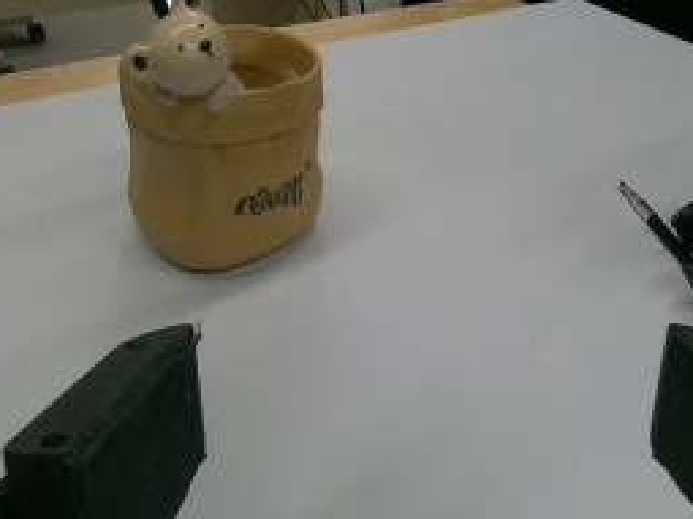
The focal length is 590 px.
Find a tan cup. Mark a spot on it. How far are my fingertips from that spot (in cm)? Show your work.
Where the fingertips would meet: pixel (417, 361), depth ≈ 11.4 cm
Tan cup: pixel (224, 148), depth ≈ 21.8 cm
Forward = object depth - fingertip depth = 21.8 - 11.4 = 10.4 cm
Right of the fingertips ≈ -6.3 cm
Down from the fingertips ≈ -7.2 cm
Total distance = √(forward² + right² + down²) = √(10.4² + (-6.3)² + (-7.2)²) = 14.1 cm
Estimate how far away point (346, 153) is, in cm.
33.9
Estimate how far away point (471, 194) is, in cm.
32.1
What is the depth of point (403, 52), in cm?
45.8
